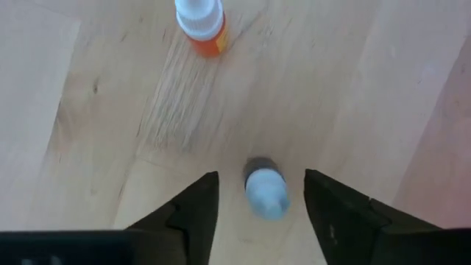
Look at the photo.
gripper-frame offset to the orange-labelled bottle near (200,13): left by 2.3 centimeters; up by 6.7 centimeters; back by 0.6 centimeters
